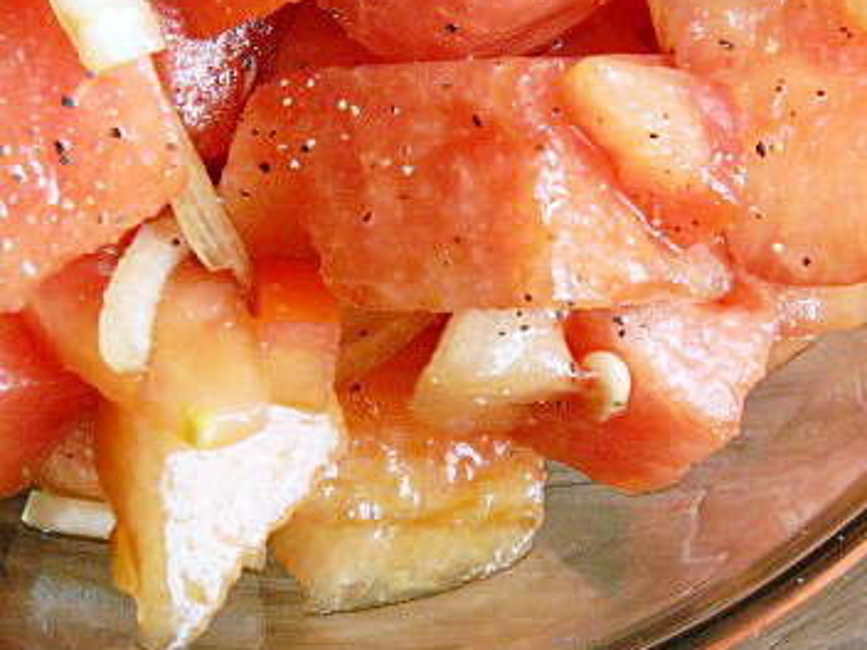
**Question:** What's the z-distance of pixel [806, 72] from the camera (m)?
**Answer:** 0.292 metres

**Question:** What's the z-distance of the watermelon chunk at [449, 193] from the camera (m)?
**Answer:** 0.281 metres

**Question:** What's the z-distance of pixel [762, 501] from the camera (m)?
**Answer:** 0.319 metres

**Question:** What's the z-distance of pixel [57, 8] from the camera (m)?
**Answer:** 0.274 metres

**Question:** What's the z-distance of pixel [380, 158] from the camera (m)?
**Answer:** 0.284 metres

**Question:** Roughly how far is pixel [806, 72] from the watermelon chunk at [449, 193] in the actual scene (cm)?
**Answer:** 4.1 centimetres

